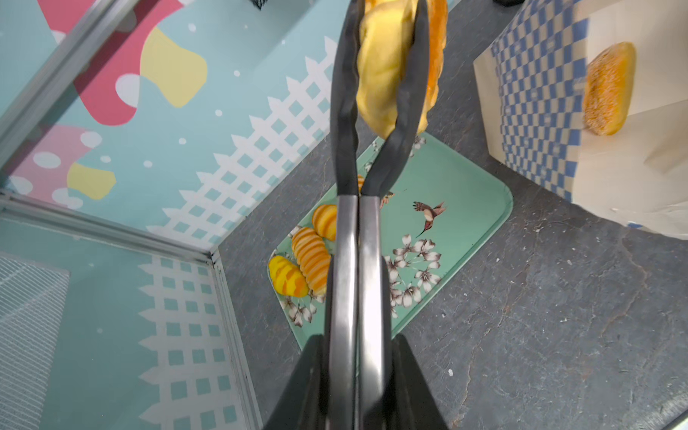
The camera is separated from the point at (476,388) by 35.1 cm.
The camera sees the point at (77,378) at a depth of 42.0 cm.
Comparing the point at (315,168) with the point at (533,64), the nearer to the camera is the point at (533,64).
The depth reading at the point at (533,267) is 36.3 cm.
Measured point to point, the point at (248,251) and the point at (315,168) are 26.7 cm apart.
